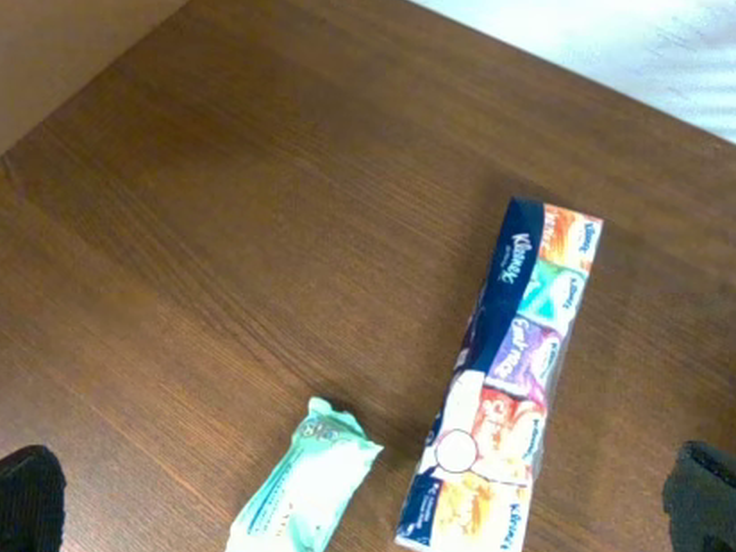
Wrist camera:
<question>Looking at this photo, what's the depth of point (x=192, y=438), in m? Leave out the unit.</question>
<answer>0.436</answer>
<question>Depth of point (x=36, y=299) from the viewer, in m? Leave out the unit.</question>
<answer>0.498</answer>
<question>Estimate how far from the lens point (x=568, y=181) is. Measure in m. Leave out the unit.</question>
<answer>0.527</answer>
